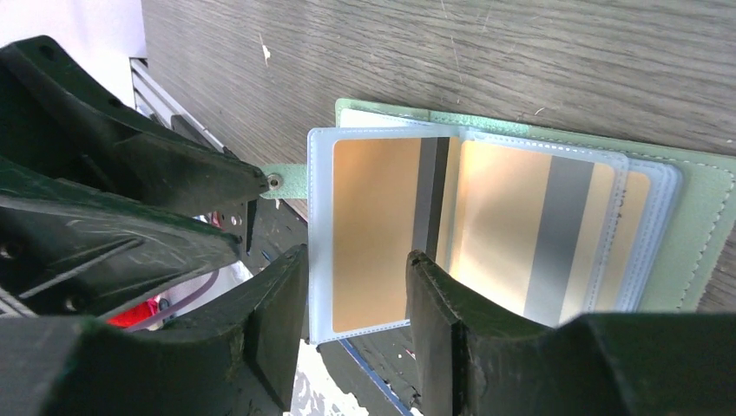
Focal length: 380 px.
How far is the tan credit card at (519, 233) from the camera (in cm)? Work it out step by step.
Actual size ≈ 5.6 cm
Endpoints: (454, 222), (597, 247)
Apparent size = √((597 − 454)² + (247 − 222)²) = 145 px
Distance = focal length × actual size / apparent size = 380 × 5.6 / 145 = 14.7 cm
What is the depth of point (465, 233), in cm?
16.4
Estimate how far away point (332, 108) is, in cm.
21.9
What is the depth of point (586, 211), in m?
0.13
